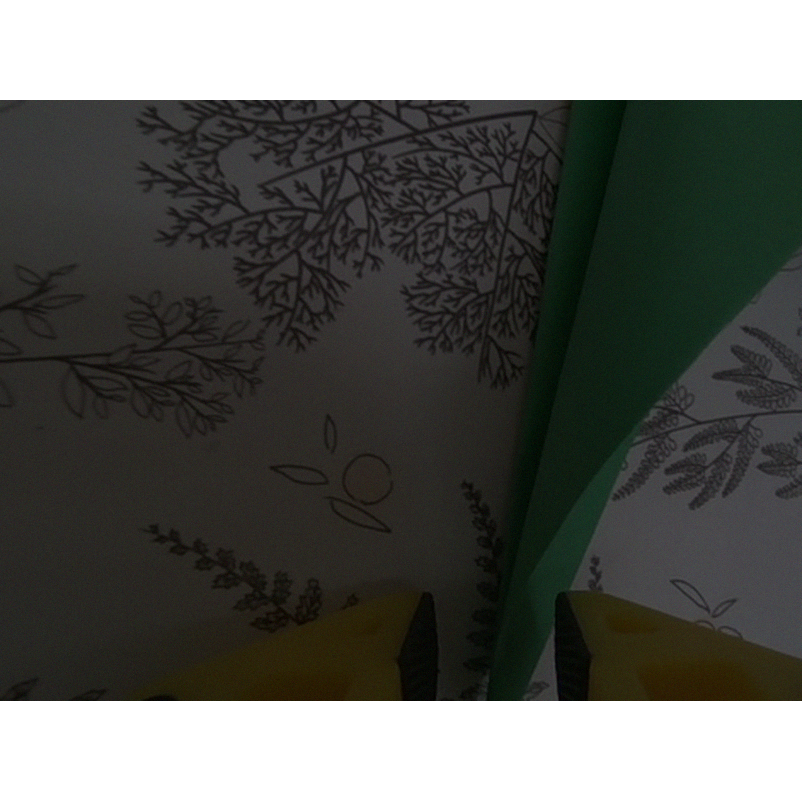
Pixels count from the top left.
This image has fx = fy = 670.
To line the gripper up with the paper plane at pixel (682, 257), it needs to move 3 centimeters right.
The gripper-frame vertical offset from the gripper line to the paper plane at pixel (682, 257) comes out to 5 centimeters up.
